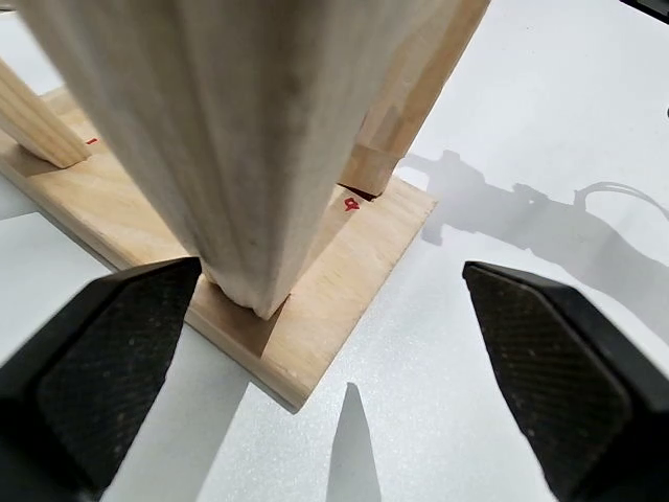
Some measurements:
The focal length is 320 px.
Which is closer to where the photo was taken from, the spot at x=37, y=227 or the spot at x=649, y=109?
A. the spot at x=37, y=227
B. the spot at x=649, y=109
A. the spot at x=37, y=227
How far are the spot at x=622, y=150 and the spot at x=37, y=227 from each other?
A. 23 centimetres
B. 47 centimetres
B. 47 centimetres
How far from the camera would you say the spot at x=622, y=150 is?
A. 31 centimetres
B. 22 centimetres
A. 31 centimetres
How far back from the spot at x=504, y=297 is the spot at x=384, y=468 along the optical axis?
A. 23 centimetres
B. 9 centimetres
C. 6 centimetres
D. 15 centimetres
C. 6 centimetres
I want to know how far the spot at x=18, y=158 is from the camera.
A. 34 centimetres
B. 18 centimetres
B. 18 centimetres
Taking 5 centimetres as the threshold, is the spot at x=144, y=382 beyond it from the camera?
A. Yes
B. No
A. Yes
